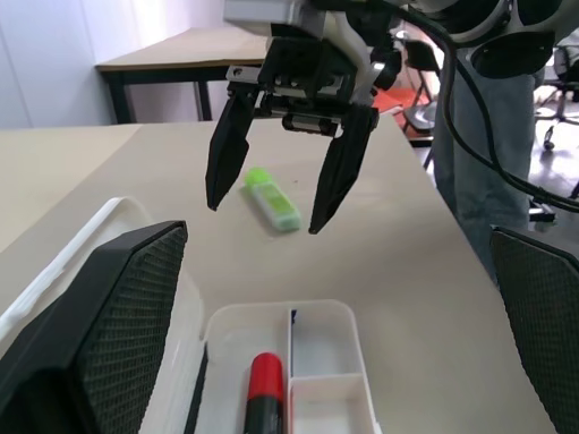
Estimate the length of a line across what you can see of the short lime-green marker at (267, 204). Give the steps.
Actual size ≈ 2.9 cm
Endpoints: (259, 211), (283, 192)
Size in the image = √((283 − 259)² + (211 − 192)²) = 31 px
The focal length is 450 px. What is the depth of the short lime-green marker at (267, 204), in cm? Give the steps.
Distance = focal length × actual size ÷ size in the image = 450 × 2.9 ÷ 31 = 42.1 cm
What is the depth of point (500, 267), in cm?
9.9
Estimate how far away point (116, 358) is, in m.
0.07
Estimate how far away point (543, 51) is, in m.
0.33
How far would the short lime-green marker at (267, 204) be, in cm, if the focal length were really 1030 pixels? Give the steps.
Distance = focal length × actual size ÷ size in the image = 1030 × 2.9 ÷ 31 = 96.4 cm
